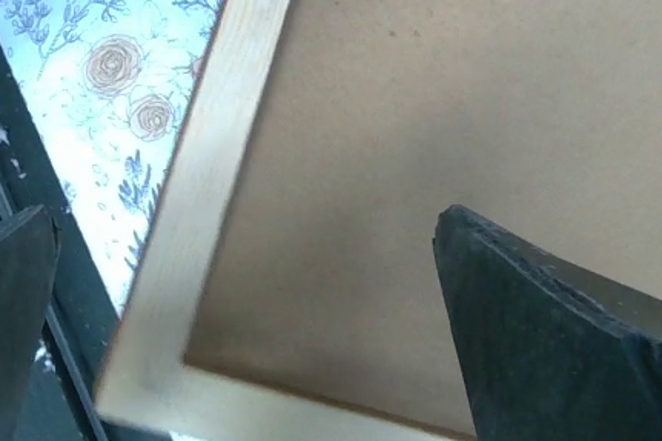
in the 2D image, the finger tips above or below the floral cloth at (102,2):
below
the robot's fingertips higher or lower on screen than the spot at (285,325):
higher
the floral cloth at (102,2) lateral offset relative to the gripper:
8.3 cm to the left
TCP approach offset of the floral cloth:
22.8 cm
